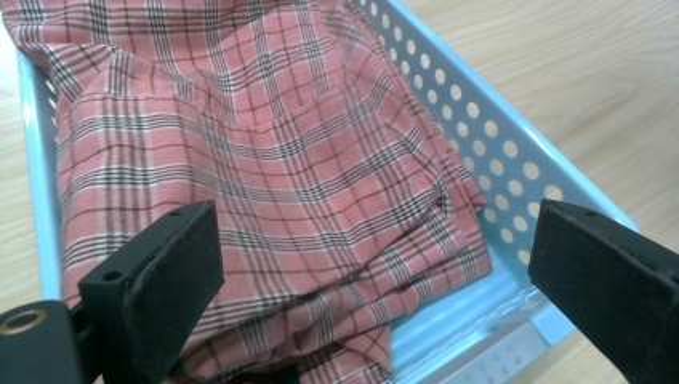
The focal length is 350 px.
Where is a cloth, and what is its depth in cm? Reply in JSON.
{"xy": [236, 103], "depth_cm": 22.0}
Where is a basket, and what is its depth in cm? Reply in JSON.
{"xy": [460, 356], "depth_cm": 12.5}
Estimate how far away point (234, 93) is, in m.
0.222
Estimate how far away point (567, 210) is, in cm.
8.3
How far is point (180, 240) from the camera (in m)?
0.075
